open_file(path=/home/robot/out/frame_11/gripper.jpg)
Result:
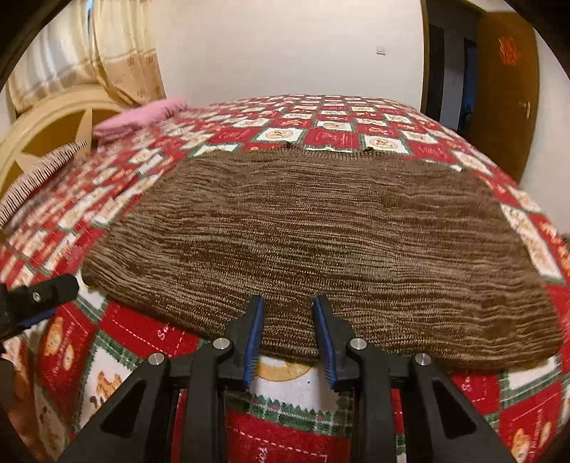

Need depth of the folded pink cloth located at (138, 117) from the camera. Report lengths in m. 0.871
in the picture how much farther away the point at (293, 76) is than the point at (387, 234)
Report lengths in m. 1.436
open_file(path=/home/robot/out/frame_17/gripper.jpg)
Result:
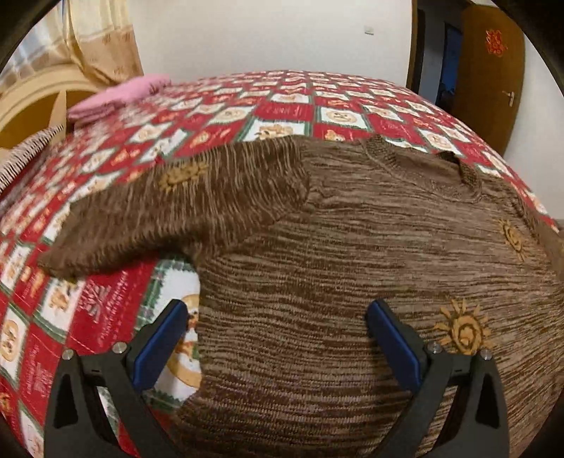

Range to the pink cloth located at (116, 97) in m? 0.666
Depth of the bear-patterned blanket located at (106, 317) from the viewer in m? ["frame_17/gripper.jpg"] 0.106
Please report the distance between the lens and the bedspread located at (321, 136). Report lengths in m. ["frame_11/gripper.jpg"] 0.360
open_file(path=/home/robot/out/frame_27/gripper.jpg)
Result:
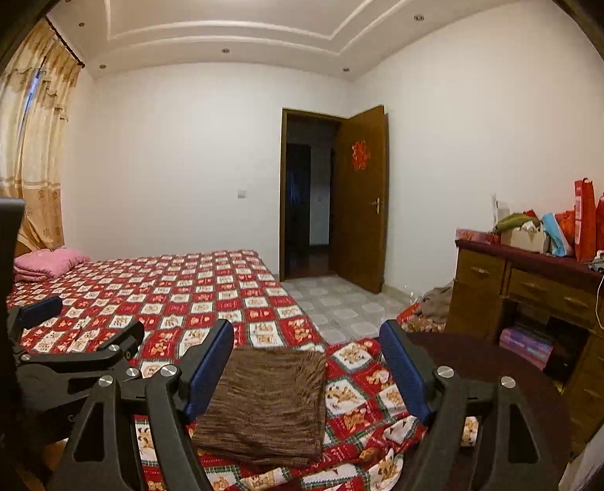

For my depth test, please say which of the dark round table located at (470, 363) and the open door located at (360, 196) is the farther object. open door
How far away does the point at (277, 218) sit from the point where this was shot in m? 2.729
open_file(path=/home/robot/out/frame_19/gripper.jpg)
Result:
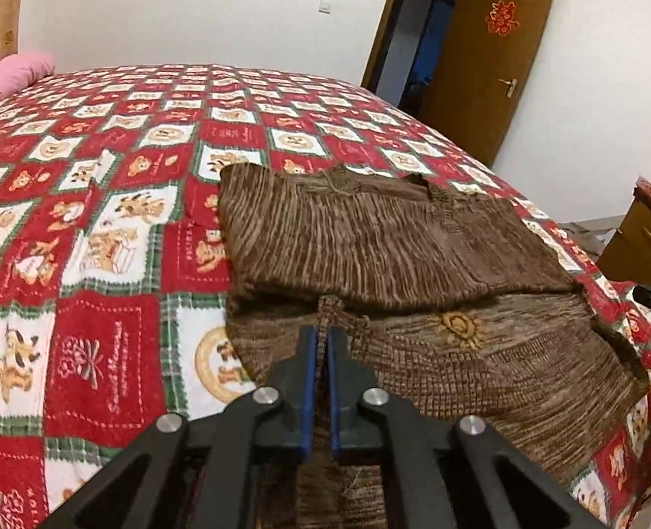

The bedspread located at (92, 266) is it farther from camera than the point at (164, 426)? yes
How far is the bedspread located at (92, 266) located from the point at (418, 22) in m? 4.679
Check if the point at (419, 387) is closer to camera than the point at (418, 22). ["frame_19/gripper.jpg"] yes
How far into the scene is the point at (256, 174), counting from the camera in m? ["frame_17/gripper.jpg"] 0.174
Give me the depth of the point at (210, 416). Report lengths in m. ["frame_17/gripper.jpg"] 0.069
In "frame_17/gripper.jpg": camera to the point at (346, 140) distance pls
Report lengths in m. 0.227
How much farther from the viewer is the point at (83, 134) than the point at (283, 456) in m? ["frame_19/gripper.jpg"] 0.276
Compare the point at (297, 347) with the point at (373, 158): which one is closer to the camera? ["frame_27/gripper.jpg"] point at (297, 347)
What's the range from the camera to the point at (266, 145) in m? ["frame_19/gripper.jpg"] 0.396
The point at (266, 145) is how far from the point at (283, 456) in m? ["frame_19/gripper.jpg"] 0.395
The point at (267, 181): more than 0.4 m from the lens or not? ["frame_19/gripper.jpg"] no
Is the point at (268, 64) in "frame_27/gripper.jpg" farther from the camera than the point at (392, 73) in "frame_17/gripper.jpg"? yes
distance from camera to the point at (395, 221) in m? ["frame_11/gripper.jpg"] 0.159
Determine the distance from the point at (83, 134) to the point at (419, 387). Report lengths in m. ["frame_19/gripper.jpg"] 0.545
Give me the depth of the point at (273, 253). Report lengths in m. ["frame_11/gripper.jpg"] 0.141
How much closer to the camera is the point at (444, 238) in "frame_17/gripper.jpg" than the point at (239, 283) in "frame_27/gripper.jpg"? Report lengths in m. 0.867
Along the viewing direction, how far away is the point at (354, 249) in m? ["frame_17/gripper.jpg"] 0.132
